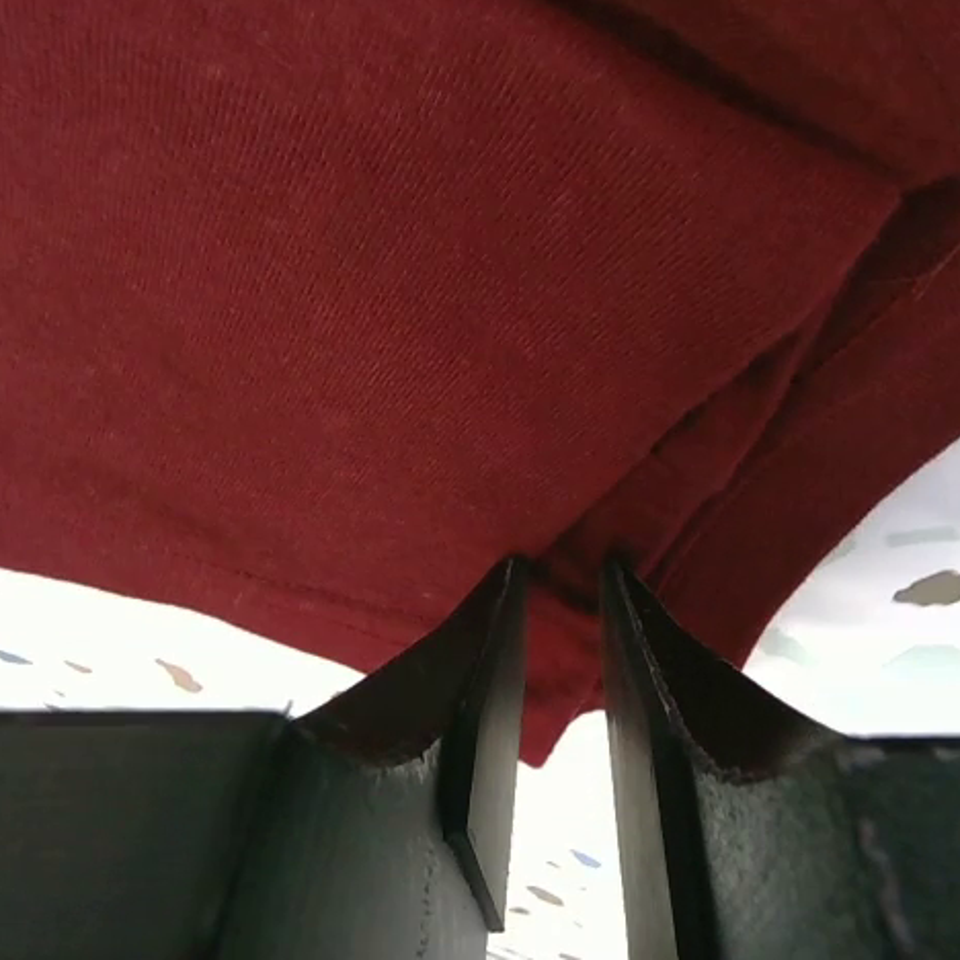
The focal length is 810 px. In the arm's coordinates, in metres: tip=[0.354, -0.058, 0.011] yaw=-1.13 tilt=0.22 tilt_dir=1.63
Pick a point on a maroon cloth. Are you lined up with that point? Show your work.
Maroon cloth: at (321, 294)
Where the gripper would land: (560, 577)
Gap right in the image ~ -0.033 m
Gap up in the image ~ 0.059 m
Image right, in the arm's axes = (cos(yaw), sin(yaw)) = (cos(-1.13), sin(-1.13)) = (0.427, -0.904)
Image up, in the arm's axes = (-sin(yaw), cos(yaw)) = (0.904, 0.427)
Move = gap right * image right + gap up * image up = -0.033 * (0.427, -0.904) + 0.059 * (0.904, 0.427) = (0.039, 0.055) m
Goal = tip + move = (0.354, -0.058) + (0.039, 0.055) = (0.393, -0.003) m
Distance to move = sqrt(0.039**2 + 0.055**2) = 0.067 m
Lined up (within 0.02 m)? 0.067 >= 0.02, so no
